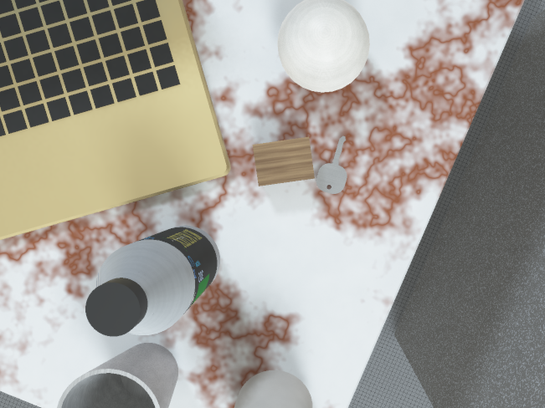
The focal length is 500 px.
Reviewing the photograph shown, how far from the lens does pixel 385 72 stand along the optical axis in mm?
421

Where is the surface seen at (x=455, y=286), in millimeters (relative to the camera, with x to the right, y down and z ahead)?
(370, 167, 995)

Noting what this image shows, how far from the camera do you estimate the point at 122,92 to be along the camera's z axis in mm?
424

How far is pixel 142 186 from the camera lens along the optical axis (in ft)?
1.406

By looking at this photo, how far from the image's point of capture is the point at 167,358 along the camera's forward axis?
43.1cm

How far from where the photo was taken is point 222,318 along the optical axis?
0.442 m

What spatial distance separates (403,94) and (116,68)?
240 mm

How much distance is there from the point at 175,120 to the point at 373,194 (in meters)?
0.178

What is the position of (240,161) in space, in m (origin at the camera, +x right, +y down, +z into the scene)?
(-0.027, -0.036, 0.434)

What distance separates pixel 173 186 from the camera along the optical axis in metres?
0.427

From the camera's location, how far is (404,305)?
126.6cm

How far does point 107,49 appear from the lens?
1.389 ft

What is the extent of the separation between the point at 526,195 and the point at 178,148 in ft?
2.177

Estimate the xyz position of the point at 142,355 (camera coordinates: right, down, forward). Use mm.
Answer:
(-102, 120, 404)

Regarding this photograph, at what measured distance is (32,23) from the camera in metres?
0.427
